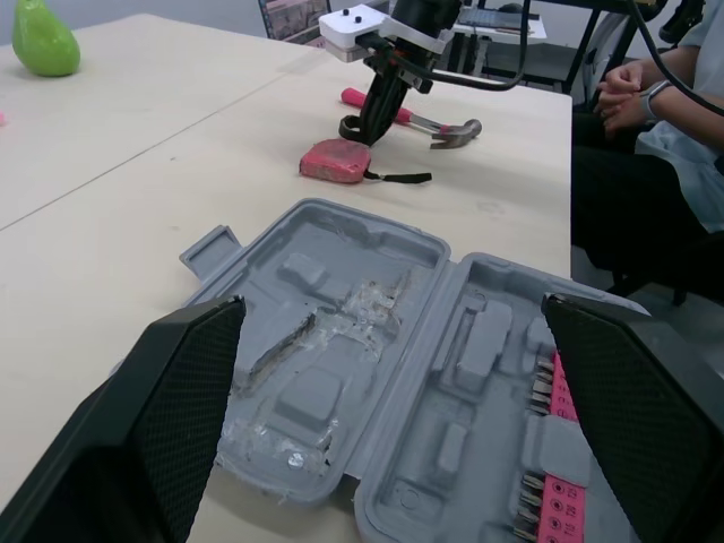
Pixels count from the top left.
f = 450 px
Measured from the camera, the closer of the point at 415,284 and the point at 240,437 is the point at 240,437.
Measured in 3D, the distance from the point at 415,284 to the point at 628,75 is 96.8 centimeters.
The 3D distance between the point at 511,358 and the point at 240,437 comes to 14.9 centimeters.
From the camera, the point at 309,311 is more distant than the point at 205,437 by 18.3 centimeters.
The depth gap between the point at 122,332 and the farther point at 628,75 is 69.7 centimeters.
The point at 511,358 is at a depth of 24.8 centimeters.
